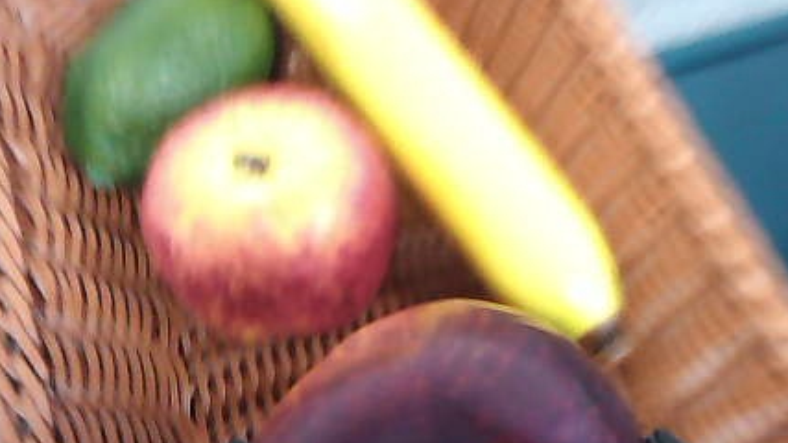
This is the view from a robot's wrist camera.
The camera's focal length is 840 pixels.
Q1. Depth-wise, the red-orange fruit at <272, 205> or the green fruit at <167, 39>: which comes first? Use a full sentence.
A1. Weighing the red-orange fruit at <272, 205> against the green fruit at <167, 39> for camera distance, the nearer is the red-orange fruit.

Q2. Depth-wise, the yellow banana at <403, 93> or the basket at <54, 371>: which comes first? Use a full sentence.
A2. Weighing the yellow banana at <403, 93> against the basket at <54, 371> for camera distance, the nearer is the basket.

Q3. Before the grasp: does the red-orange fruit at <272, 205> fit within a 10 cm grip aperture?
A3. yes

